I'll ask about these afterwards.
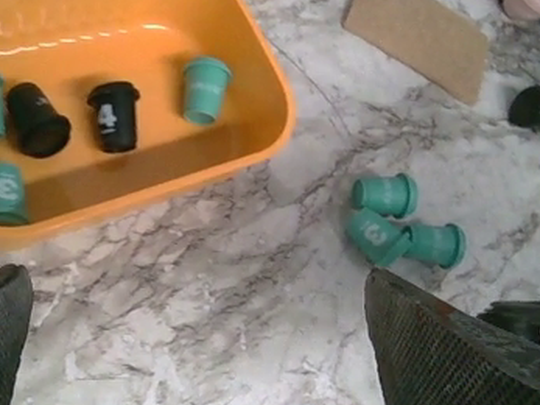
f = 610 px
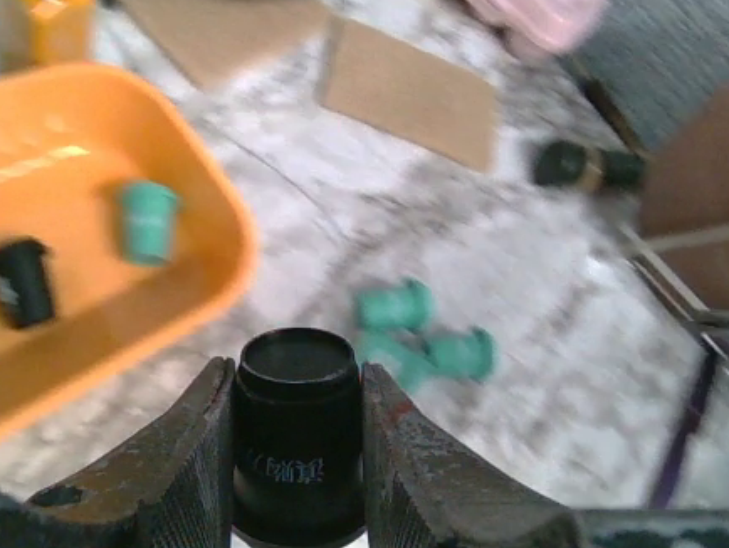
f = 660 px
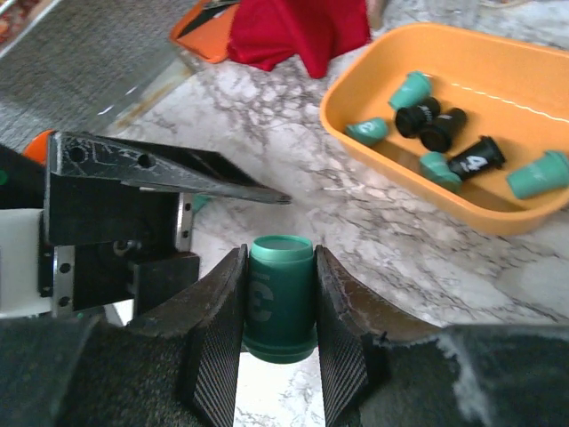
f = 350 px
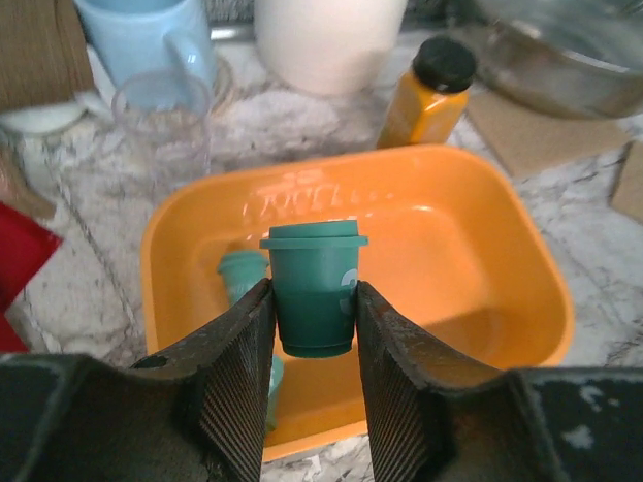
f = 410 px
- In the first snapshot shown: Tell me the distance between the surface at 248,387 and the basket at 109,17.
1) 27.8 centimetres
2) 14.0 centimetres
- 1) 27.8 centimetres
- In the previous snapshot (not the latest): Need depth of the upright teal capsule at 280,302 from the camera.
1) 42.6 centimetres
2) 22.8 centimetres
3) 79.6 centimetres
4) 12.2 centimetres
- 4) 12.2 centimetres
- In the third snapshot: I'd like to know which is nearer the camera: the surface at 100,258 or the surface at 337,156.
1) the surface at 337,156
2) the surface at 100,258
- 2) the surface at 100,258
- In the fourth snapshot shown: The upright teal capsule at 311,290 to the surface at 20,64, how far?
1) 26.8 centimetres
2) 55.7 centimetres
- 1) 26.8 centimetres
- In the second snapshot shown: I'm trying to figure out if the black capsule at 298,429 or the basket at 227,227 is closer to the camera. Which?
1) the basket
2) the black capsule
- 2) the black capsule
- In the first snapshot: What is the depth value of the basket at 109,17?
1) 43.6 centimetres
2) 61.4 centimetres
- 1) 43.6 centimetres
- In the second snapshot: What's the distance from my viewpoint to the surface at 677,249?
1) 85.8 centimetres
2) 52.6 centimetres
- 2) 52.6 centimetres
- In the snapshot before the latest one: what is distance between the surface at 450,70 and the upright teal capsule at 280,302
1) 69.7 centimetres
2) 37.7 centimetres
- 2) 37.7 centimetres
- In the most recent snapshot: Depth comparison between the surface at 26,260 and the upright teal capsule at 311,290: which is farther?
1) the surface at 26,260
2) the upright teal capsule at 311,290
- 1) the surface at 26,260
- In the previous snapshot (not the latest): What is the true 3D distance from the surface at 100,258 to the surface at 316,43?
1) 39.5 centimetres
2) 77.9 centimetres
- 1) 39.5 centimetres
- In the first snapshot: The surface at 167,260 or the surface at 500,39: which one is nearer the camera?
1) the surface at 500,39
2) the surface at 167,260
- 2) the surface at 167,260
